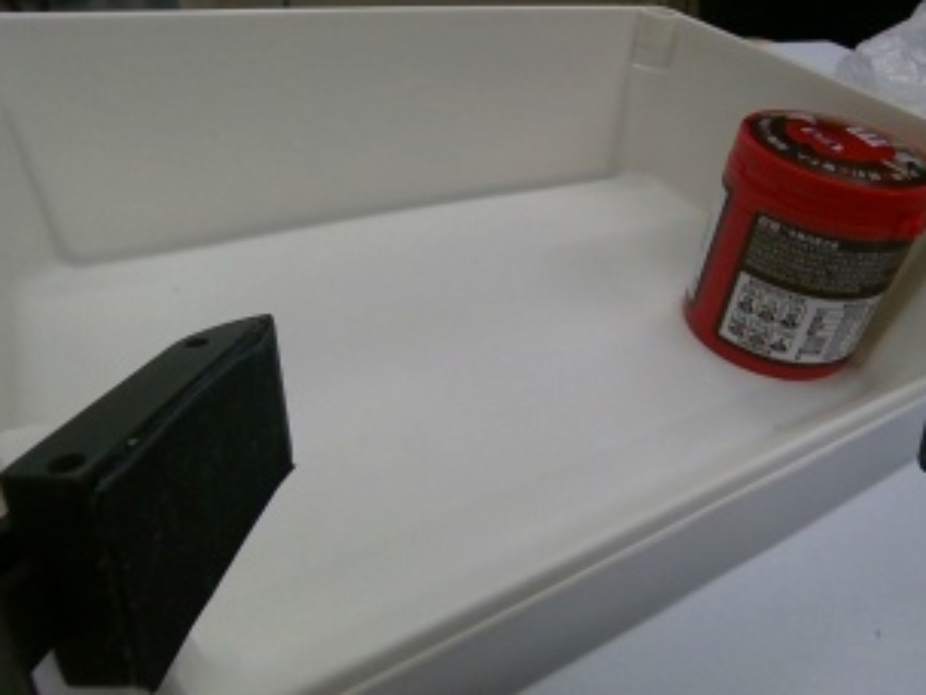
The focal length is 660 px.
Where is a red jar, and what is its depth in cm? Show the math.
Position in the image: (808, 242)
Endpoints: (767, 372), (850, 124)
Size in the image = √((850 − 767)² + (372 − 124)²) = 262 px
Actual size ≈ 8.6 cm
Distance from the camera = focal length × actual size / size in the image = 660 × 8.6 / 262 = 21.7 cm
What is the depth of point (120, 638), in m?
0.061
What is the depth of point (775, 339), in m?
0.222
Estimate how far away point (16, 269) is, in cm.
21.6
